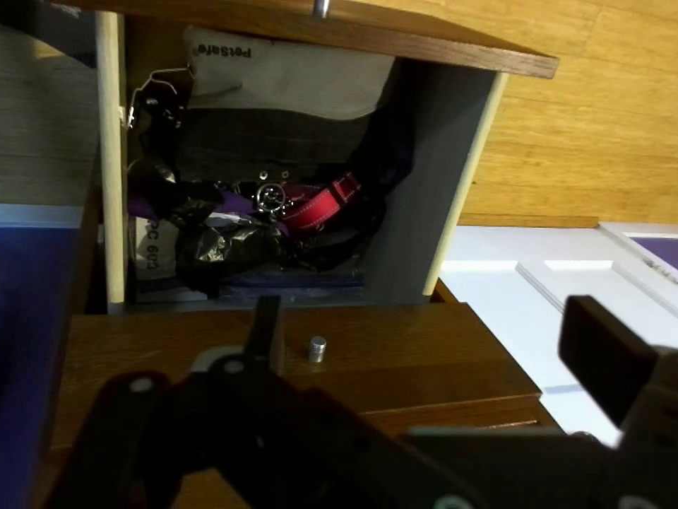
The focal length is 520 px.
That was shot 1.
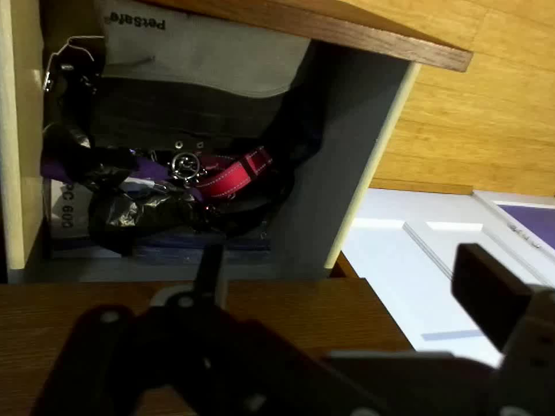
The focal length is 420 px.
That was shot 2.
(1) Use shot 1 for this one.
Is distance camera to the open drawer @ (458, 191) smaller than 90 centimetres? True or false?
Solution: true
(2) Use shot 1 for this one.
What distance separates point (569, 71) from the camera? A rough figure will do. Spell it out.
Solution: one hundred fifty-eight centimetres
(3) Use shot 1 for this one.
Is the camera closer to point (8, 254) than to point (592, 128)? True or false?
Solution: true
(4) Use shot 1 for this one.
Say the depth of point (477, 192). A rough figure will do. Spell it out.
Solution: one hundred seventy-four centimetres
